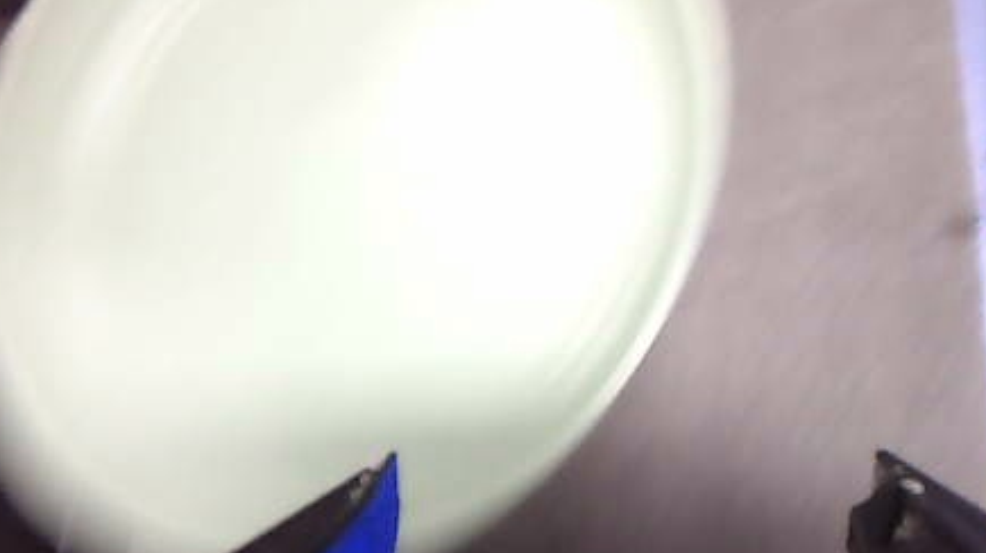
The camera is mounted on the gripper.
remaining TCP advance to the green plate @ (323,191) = 13.6cm
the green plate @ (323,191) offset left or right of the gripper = left 7.8cm
